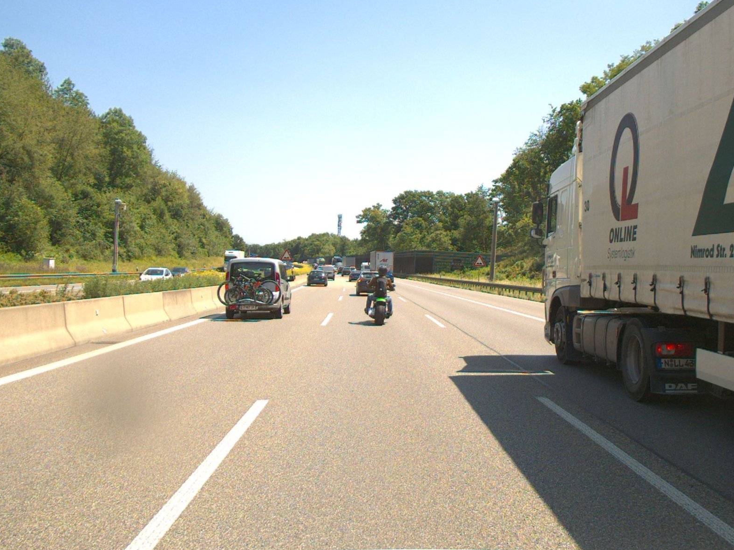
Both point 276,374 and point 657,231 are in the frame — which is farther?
point 276,374

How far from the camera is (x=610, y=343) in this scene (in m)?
10.4

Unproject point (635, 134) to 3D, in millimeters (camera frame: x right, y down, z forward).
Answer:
(3373, -1676, 9314)

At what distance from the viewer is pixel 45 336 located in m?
13.6

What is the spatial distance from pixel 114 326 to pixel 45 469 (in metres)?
11.6

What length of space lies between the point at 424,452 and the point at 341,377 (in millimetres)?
4641

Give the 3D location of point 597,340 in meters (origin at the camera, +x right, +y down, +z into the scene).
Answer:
(3.40, 0.92, 10.98)

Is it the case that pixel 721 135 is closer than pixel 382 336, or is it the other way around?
pixel 721 135

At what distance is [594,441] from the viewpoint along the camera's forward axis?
22.5 feet

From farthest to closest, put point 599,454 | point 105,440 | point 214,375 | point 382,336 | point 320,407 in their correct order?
point 382,336, point 214,375, point 320,407, point 105,440, point 599,454

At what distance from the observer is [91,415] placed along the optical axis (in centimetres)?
795

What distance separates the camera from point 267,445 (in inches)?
261

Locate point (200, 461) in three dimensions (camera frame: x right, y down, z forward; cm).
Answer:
(-133, 142, 605)

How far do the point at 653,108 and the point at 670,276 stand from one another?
6.38 feet

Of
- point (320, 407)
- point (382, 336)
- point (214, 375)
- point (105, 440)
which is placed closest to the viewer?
point (105, 440)

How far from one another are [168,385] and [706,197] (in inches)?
271

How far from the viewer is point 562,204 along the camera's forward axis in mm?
13512

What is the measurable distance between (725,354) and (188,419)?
539 centimetres

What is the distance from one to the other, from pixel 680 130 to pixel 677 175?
45 cm

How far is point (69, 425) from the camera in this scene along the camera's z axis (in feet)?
24.4

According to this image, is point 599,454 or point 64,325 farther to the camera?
point 64,325

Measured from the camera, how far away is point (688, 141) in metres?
7.75

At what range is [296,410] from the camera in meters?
8.32
